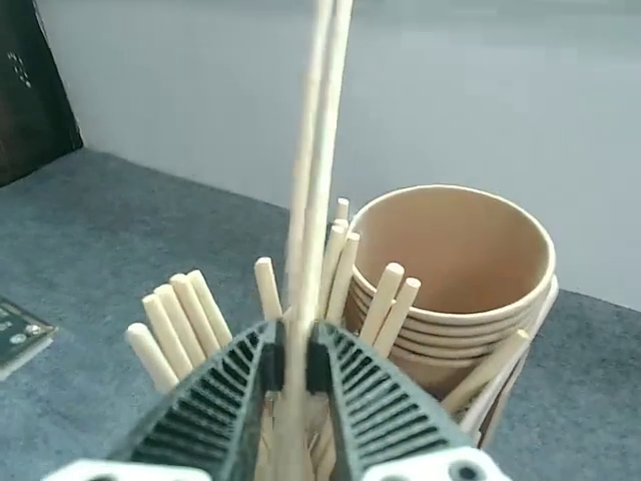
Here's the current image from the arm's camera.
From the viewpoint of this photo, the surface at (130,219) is 0.507 metres away.
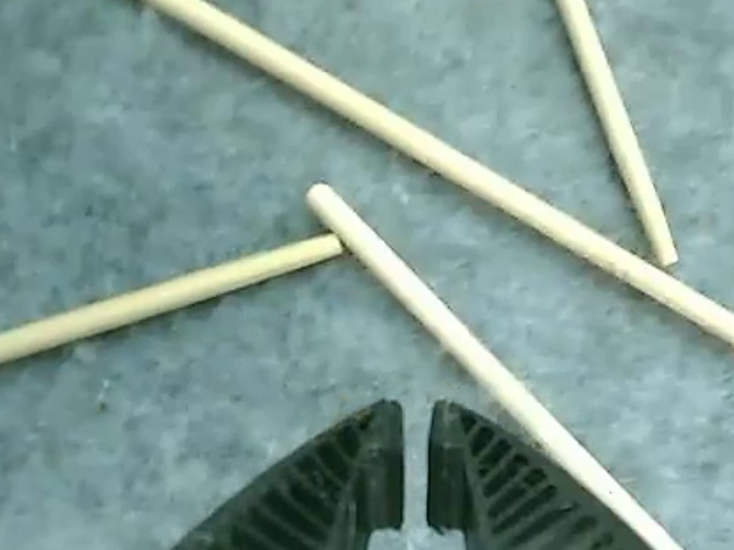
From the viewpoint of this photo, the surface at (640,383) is 0.162 metres away.
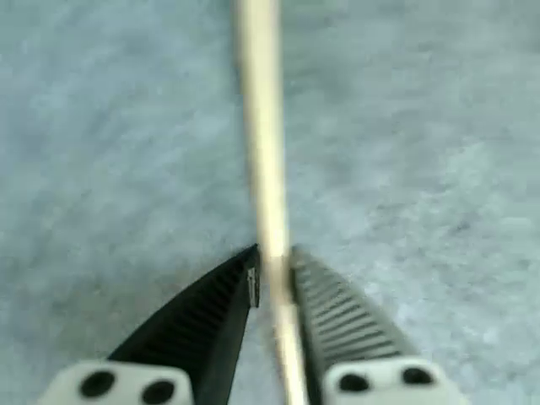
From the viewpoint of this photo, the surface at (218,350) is 0.091 metres away.
